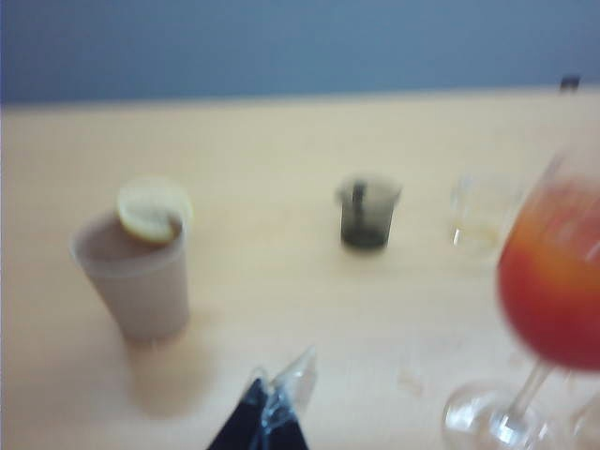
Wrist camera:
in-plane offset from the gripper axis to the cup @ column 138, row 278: 4.1 in to the left; 3.4 in down.
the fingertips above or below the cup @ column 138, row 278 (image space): Below.
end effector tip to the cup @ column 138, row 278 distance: 8.3 in.
